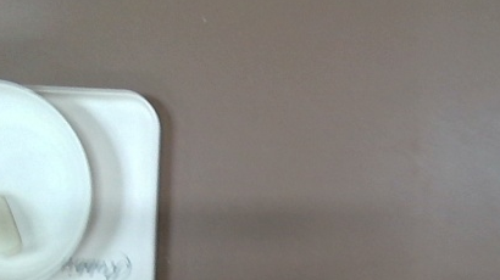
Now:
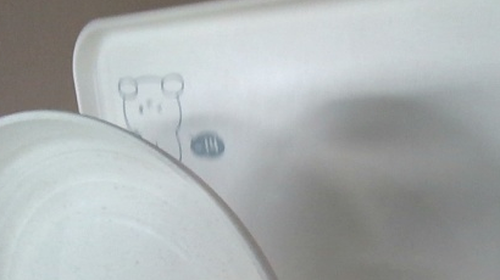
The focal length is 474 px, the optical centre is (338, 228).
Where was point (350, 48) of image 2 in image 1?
[67, 121]
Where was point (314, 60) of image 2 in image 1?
[47, 124]
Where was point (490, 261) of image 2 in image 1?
[135, 232]
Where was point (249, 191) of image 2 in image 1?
[0, 195]
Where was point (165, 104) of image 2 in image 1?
out of view
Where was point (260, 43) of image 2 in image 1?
[16, 111]
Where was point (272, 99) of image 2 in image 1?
[20, 142]
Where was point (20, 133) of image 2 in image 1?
out of view
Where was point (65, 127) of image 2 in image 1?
out of view
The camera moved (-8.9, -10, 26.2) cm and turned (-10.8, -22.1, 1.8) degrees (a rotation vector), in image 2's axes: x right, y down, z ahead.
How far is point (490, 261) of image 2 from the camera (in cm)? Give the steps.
In image 1: (135, 232)
Lens distortion: small
Without the rotation = (135, 232) rotated by (10.8, 22.1, -1.8) degrees = (327, 147)
Parallax in x = 327 - 490 = -163 px
Pixels from centre = 327 - 338 = -11 px
Depth = (focal length * move right - pixels from centre * move ahead) / parallax = (474 * (-8.9) - (-11) * 26.2) / (-163) = (-4218.6 - (-288.2)) / (-163) = -3930.4 / (-163) = 24.1 cm
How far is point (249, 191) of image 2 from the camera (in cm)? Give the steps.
In image 1: (0, 195)
Lens distortion: small
Without the rotation = (0, 195) rotated by (10.8, 22.1, -1.8) degrees = (218, 122)
Parallax in y = 122 - 191 = -69 px
Pixels from centre = 122 - 228 = -106 px
Depth = (focal length * move down - pixels from centre * move ahead) / parallax = (474 * (-10) - (-106) * 26.2) / (-69) = (-4740 - (-2777.2)) / (-69) = -1962.8 / (-69) = 28.4 cm
